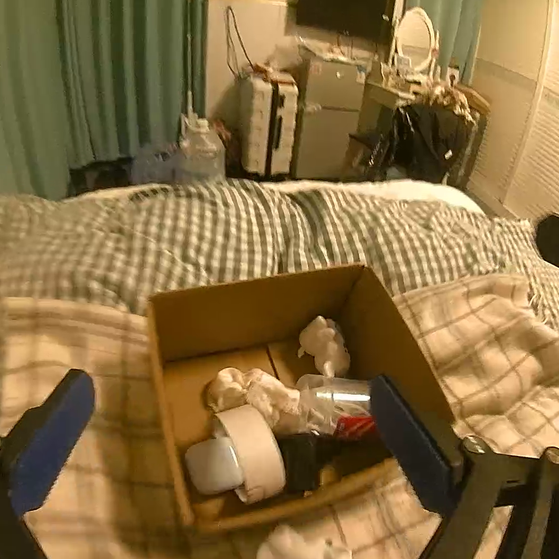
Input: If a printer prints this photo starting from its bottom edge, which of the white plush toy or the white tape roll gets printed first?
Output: The white tape roll
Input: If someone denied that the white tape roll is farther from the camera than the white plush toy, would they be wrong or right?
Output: Right
